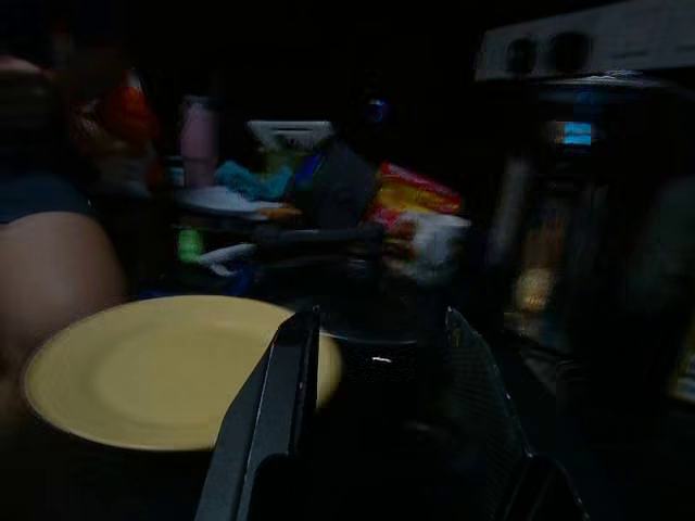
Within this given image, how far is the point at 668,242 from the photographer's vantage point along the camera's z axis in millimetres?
342

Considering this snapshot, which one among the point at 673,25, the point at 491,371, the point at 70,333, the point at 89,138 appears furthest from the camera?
the point at 89,138

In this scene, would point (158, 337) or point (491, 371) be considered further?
point (158, 337)

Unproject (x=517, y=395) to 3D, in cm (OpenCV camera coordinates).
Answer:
(2.9, 2.4, 7.5)

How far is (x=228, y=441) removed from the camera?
68 mm

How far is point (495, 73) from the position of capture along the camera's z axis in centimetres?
72.0

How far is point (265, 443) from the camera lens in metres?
0.07

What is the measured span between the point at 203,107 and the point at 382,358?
768mm

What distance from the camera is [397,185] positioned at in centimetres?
72.3

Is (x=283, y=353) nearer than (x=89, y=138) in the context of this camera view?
Yes

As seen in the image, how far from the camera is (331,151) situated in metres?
0.69

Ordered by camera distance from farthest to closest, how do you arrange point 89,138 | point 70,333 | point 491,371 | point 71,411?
point 89,138 > point 70,333 > point 71,411 > point 491,371

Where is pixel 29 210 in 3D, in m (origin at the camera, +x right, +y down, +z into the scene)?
(-0.372, -0.049, 0.505)

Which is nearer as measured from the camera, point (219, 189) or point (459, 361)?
point (459, 361)

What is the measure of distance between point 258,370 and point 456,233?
22.81 inches

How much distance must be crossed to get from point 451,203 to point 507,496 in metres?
0.67

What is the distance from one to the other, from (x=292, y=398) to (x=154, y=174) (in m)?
1.01

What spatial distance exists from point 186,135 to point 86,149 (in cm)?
19.7

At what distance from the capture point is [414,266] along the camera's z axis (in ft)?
2.11

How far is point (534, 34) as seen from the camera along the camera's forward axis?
0.65 m

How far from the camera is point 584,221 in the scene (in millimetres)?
345

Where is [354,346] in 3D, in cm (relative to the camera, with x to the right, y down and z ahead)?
(0.4, 8.9, 41.7)

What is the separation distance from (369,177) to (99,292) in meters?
0.43
